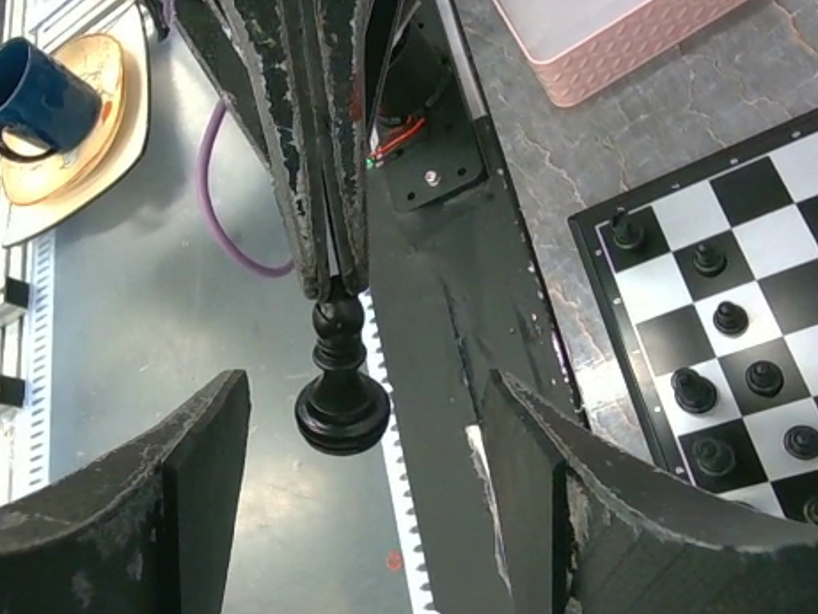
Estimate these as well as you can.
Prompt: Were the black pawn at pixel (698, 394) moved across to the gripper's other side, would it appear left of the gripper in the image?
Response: yes

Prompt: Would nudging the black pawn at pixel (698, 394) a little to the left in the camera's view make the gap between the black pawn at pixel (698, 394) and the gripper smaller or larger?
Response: smaller

